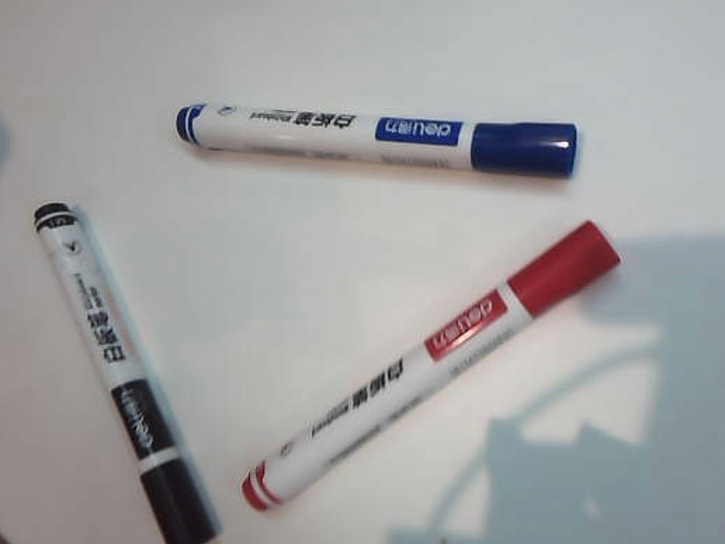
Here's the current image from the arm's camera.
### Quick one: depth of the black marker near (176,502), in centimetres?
22.6

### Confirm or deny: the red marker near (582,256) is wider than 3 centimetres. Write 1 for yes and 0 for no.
0

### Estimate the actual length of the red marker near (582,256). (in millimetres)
143

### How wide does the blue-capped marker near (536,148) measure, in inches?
0.6

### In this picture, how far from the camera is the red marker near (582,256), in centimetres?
18.8

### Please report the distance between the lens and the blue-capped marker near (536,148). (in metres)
0.194

